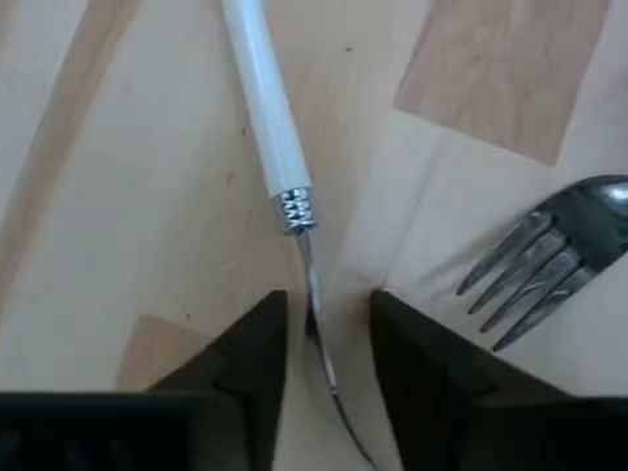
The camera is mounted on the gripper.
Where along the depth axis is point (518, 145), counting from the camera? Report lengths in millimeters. Depth: 114 mm.
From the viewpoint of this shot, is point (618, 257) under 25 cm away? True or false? True
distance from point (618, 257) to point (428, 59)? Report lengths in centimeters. About 6.9 cm apart.
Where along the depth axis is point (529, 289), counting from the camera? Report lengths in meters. It's 0.111 m away.
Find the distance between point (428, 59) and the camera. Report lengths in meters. 0.114 m from the camera.
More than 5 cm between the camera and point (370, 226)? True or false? True
